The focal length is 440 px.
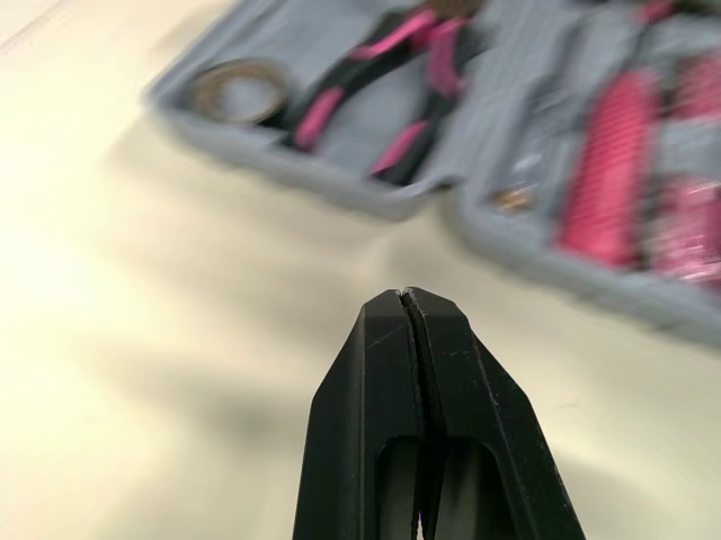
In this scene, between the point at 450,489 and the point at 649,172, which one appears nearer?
the point at 450,489

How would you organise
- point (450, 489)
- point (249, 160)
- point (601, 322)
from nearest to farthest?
point (450, 489), point (601, 322), point (249, 160)

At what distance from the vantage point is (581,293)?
0.15m

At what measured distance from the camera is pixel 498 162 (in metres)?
0.16

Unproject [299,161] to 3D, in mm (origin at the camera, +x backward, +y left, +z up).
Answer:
(-162, 23, 40)

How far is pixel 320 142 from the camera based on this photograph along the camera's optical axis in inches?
6.86

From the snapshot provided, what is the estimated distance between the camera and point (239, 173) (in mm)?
177

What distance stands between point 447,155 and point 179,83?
112 millimetres

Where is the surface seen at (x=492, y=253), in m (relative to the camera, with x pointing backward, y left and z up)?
(-0.154, -0.045, 0.006)

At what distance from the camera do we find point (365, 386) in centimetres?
6.4

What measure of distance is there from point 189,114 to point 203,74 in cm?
2.5

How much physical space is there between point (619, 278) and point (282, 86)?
0.487 feet

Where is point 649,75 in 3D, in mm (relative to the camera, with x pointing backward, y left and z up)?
(-189, -124, 84)

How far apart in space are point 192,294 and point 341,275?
52mm

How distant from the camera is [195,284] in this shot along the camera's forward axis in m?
0.15

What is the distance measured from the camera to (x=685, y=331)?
14.1 cm

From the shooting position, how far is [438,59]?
7.51 inches

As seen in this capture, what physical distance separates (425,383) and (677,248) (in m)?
0.13

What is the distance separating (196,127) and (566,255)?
0.463 feet

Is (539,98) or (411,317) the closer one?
(411,317)

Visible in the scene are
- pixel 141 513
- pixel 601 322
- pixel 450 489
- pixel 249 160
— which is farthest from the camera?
pixel 249 160

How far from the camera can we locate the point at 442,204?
16.9 centimetres

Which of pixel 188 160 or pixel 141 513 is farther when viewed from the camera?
pixel 188 160
